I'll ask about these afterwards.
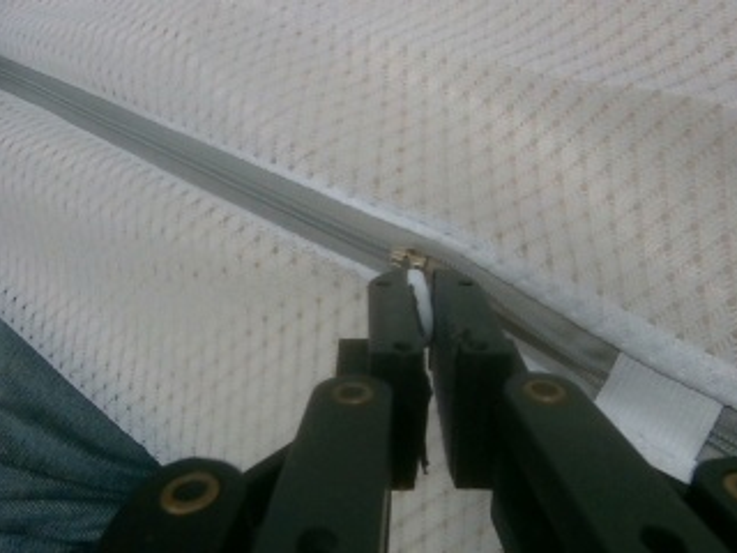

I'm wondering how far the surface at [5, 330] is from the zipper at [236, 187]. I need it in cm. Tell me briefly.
I'd say 18.0 centimeters.
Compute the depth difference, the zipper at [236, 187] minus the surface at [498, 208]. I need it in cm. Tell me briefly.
It's 4.3 centimeters deeper.
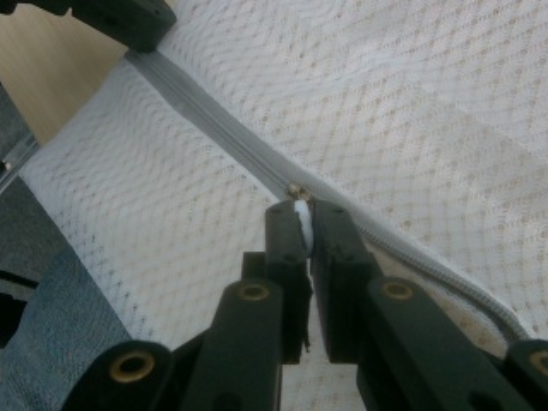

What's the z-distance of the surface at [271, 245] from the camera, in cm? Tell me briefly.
8.2 centimeters from the camera.
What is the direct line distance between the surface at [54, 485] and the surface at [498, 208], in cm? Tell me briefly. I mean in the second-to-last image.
About 26.5 centimeters.
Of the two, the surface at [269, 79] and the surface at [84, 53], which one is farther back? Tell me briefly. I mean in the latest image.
The surface at [84, 53] is deeper.
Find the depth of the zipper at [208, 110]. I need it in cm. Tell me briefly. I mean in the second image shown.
17.9 centimeters or so.
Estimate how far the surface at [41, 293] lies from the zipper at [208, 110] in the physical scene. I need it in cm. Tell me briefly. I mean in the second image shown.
roughly 16.0 centimeters
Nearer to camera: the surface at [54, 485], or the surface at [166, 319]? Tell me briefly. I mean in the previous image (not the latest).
Going with the surface at [166, 319].
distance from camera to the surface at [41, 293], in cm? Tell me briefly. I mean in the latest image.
The camera is 23.0 centimeters from the surface at [41, 293].
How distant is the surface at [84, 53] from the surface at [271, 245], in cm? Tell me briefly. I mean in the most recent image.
Straight line: 20.1 centimeters.
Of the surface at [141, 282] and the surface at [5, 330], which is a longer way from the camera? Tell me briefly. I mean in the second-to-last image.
Looks like the surface at [5, 330].
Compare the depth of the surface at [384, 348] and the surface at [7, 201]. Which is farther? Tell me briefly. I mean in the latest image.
It would be the surface at [7, 201].
